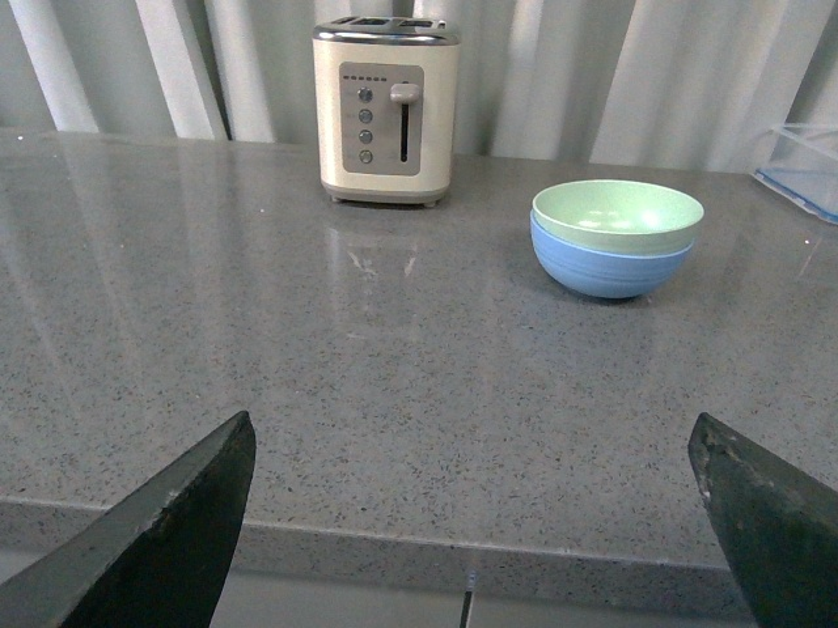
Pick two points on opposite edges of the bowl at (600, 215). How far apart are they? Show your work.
Actual span ~ 12.8 cm
Opposite edges: (534, 207), (698, 225)
Apparent span = sqrt((698 - 534)**2 + (225 - 207)**2) = 165 px
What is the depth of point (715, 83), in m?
0.745
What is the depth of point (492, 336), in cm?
38.4
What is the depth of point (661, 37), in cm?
70.1
